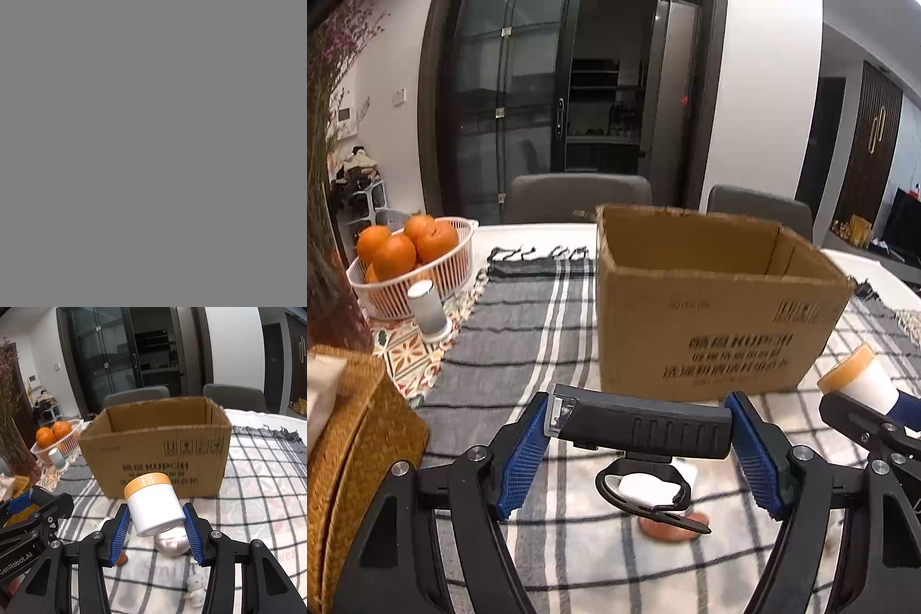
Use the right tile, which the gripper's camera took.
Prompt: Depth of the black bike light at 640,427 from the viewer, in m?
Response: approximately 0.096 m

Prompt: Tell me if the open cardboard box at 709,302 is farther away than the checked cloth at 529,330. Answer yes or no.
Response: no

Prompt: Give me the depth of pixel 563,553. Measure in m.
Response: approximately 0.158 m

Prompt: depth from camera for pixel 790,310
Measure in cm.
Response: approximately 20.7 cm

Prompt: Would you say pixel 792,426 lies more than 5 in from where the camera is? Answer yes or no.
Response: yes

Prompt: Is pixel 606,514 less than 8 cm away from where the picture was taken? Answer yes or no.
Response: no

